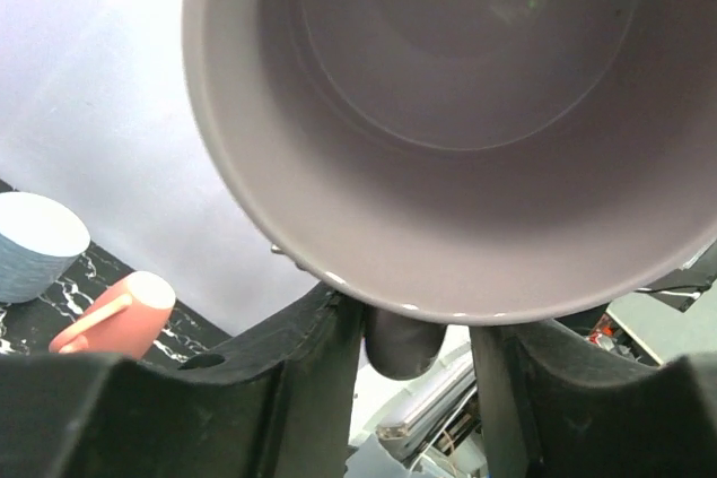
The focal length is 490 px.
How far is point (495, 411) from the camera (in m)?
0.093
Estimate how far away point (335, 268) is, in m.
0.085
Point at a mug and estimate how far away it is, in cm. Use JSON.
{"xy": [26, 241], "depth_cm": 50.4}
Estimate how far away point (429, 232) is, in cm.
10.7
